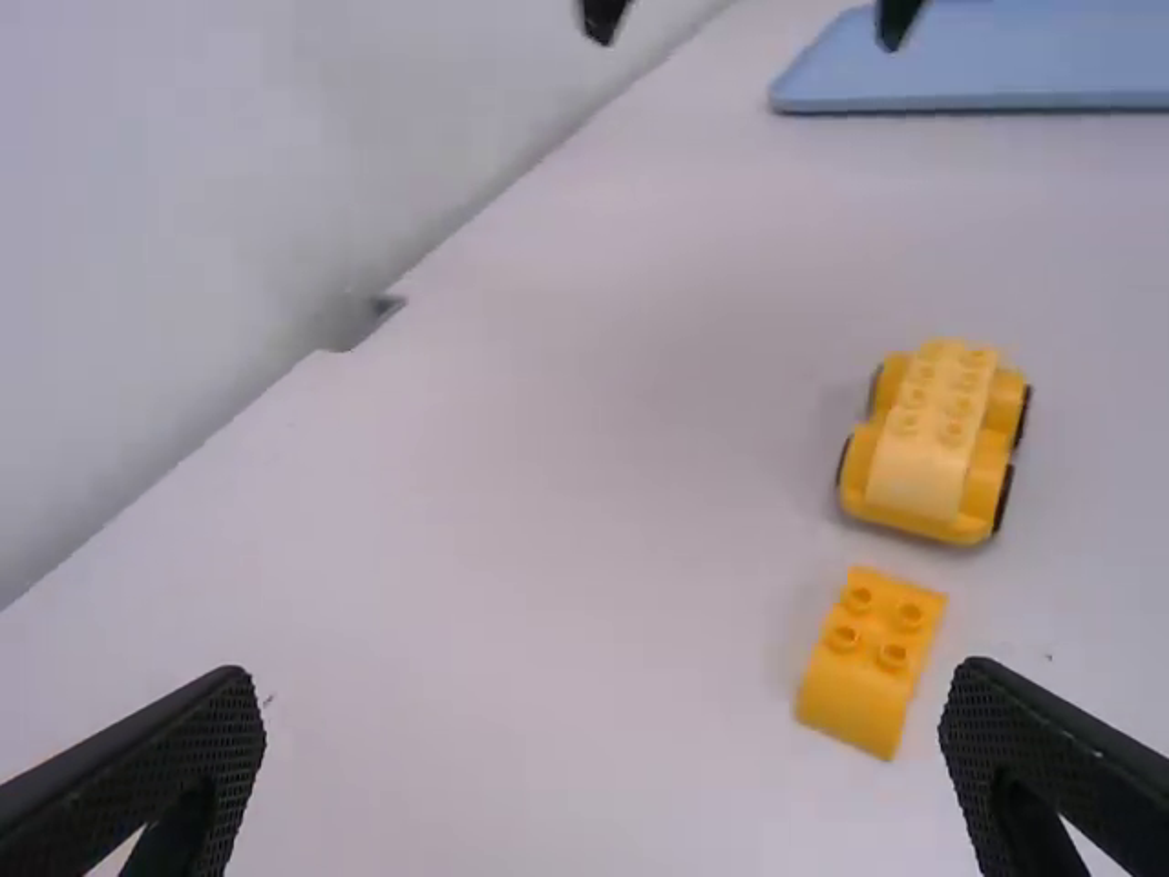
Q: How long is the studded block, as best you can tell?
1) 12.3 centimetres 2) 5.7 centimetres 3) 18.1 centimetres 4) 8.4 centimetres
A: 2
